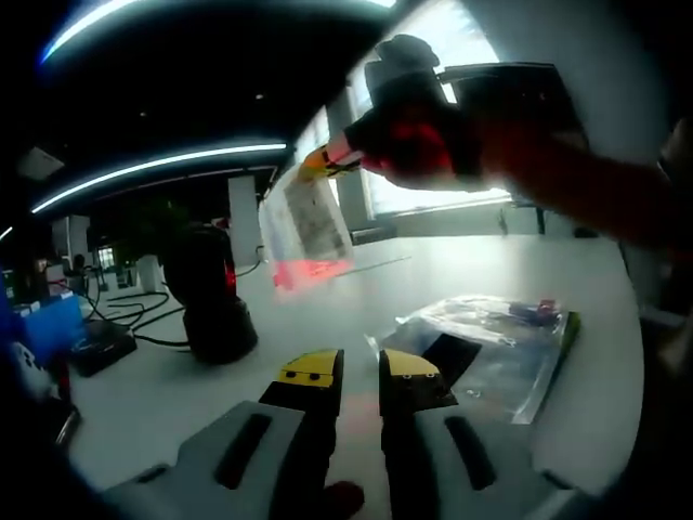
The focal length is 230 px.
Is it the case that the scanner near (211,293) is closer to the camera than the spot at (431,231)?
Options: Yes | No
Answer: Yes
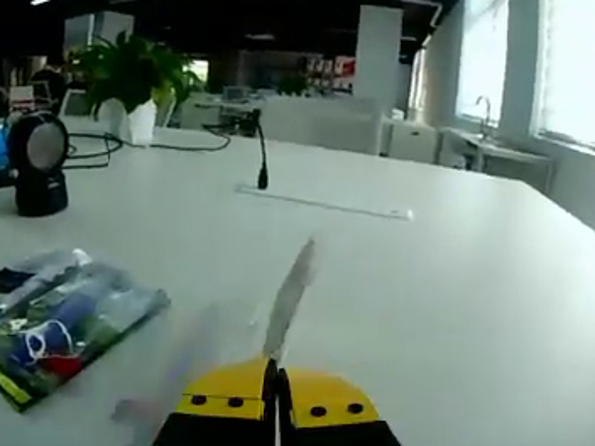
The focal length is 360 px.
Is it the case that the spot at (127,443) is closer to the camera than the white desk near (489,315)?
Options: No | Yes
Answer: Yes
